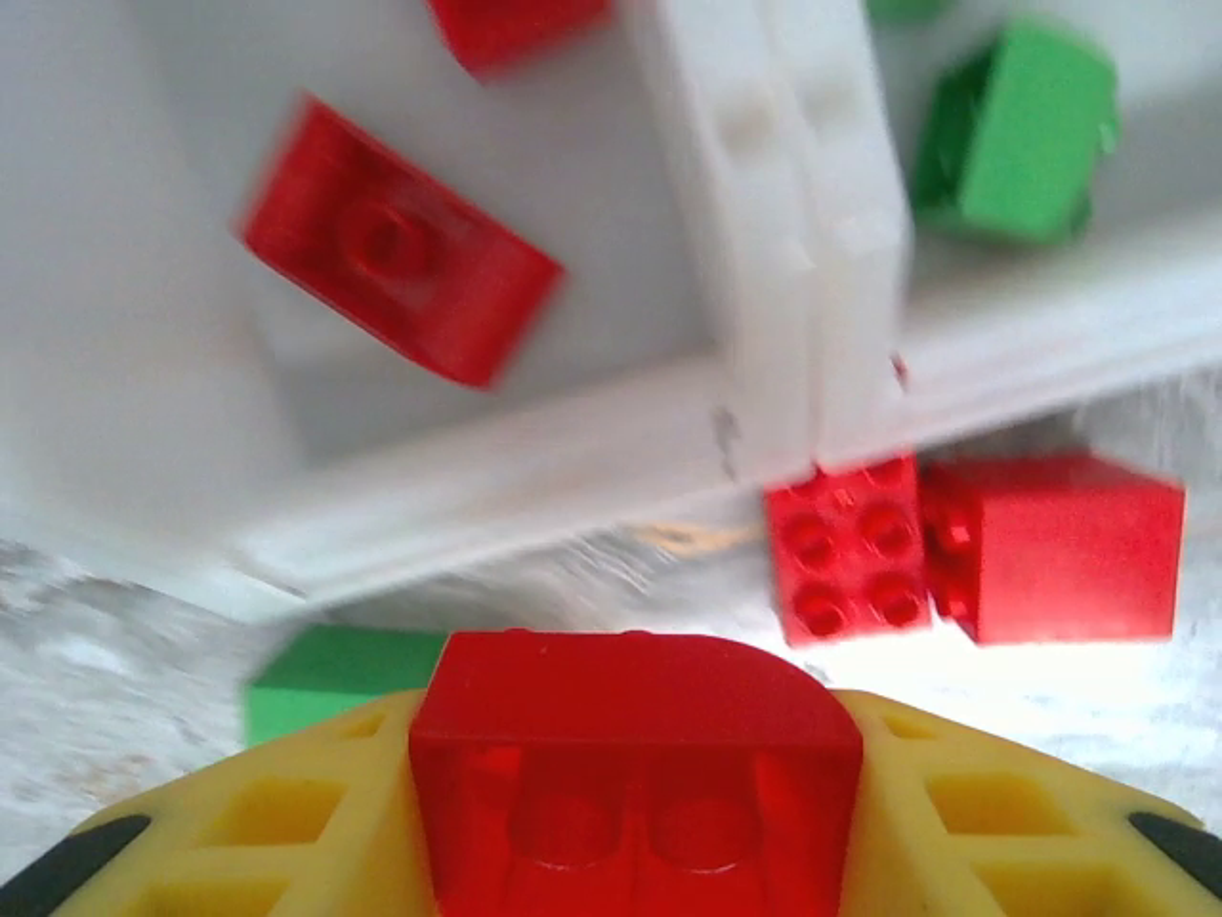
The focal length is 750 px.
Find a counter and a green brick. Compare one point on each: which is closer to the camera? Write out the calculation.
Counter: pixel (134, 631), depth ≈ 19.2 cm
Green brick: pixel (1018, 130), depth ≈ 12.7 cm
Compare the depths: 12.7 < 19.2
Closer: green brick
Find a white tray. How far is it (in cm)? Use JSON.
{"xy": [497, 469], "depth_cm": 13.2}
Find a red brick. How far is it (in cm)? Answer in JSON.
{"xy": [634, 717], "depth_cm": 7.7}
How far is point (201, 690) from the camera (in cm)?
19.5
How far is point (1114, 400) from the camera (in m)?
0.168
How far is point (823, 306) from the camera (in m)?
0.094
